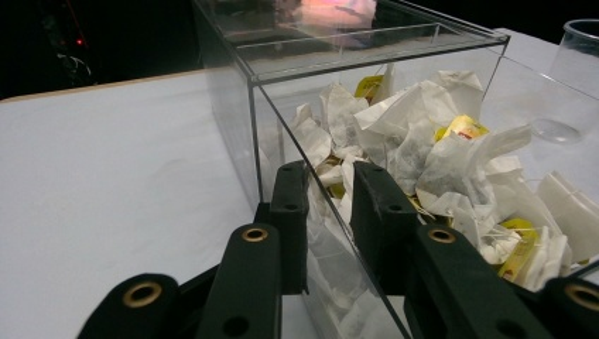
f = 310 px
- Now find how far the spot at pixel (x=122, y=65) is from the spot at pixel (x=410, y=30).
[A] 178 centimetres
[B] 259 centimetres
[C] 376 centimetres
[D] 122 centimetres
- [A] 178 centimetres
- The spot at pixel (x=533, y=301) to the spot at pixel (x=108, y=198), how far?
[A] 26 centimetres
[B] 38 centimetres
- [A] 26 centimetres
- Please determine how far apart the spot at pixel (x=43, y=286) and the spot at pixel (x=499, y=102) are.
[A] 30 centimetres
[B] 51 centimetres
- [A] 30 centimetres
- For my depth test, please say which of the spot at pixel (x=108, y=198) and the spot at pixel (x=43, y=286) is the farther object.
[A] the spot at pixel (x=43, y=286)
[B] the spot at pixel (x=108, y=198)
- [B] the spot at pixel (x=108, y=198)
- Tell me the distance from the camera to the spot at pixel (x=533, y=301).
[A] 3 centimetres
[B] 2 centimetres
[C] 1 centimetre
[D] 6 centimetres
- [D] 6 centimetres
